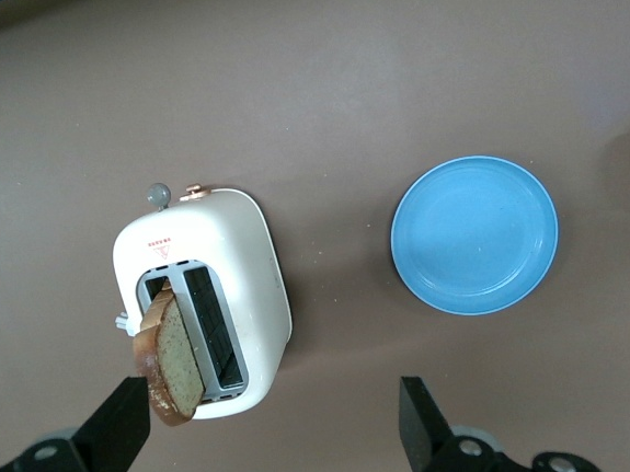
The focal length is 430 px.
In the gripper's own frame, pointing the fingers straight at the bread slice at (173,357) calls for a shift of 4.2 inches left and 3.0 inches down.
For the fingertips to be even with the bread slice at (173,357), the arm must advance 8.4 inches.
